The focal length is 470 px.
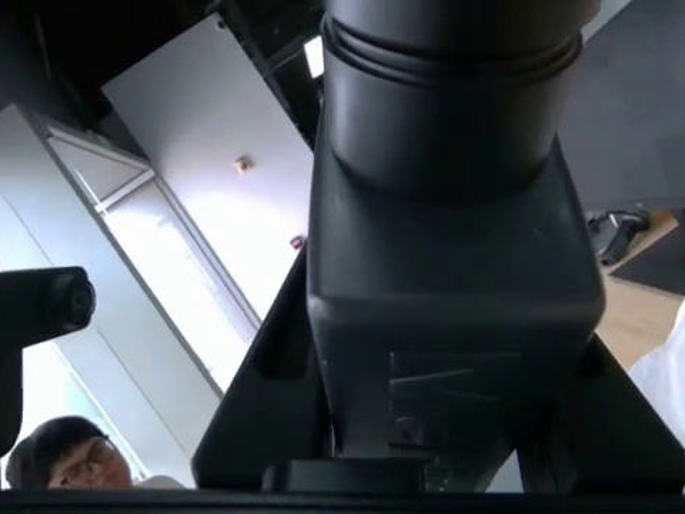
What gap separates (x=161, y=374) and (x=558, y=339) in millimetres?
2749

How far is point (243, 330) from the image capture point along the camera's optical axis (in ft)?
12.856

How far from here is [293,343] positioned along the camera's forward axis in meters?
0.087

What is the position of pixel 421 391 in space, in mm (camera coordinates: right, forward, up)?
(12, 69, -20)

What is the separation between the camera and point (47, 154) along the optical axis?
2550mm

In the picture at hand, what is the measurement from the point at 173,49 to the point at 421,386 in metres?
4.480

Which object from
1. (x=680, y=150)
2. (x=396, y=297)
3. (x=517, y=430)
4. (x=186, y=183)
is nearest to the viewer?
(x=396, y=297)

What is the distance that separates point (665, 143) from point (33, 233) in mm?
2806

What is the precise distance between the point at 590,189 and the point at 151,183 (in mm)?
3659

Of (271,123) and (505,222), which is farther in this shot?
(271,123)

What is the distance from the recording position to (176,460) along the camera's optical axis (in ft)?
8.274

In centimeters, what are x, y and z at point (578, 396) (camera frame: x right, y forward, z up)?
(3.9, 7.5, -2.3)

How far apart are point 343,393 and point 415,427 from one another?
18 mm

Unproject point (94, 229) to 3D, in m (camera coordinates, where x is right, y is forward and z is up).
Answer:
(-1.285, 2.558, 0.146)

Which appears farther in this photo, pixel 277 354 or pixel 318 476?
pixel 277 354

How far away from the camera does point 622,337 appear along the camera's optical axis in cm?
63.5

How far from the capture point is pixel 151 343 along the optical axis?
2560mm

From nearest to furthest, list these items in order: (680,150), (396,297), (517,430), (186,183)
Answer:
(396,297)
(517,430)
(680,150)
(186,183)

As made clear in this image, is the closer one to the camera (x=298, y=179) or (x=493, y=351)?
(x=493, y=351)

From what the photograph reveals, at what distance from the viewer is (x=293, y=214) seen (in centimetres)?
395.9

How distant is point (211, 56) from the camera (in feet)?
13.044

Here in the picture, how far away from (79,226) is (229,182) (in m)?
1.532

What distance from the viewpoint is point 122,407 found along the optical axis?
252.8 centimetres
